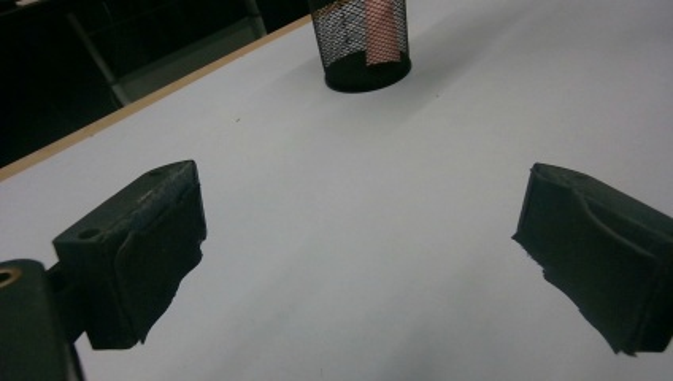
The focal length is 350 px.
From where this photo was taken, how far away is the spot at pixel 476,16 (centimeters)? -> 38.9 cm
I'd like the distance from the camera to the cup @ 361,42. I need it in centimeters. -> 29.4 cm
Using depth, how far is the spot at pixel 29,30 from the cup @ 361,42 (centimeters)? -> 150.8 cm
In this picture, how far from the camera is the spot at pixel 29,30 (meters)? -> 1.216 m
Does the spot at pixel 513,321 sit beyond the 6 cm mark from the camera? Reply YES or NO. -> YES
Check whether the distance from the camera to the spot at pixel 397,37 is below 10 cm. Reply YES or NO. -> NO
